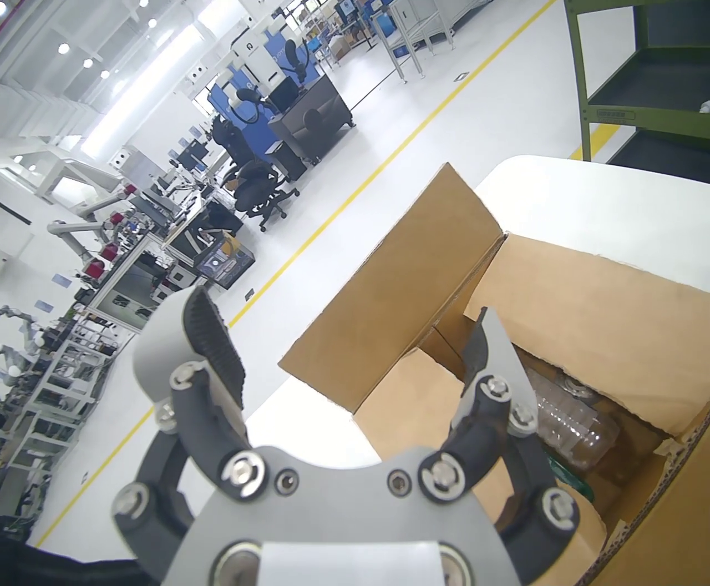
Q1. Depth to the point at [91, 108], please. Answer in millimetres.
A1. around 4357 millimetres

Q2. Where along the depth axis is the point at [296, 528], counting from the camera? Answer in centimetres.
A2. around 5.0 centimetres

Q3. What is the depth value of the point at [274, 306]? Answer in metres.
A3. around 2.049 metres

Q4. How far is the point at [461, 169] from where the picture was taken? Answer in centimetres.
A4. around 166.3 centimetres

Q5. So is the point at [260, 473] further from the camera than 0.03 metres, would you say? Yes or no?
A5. yes

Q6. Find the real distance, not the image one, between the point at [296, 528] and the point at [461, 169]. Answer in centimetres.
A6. around 197.4 centimetres

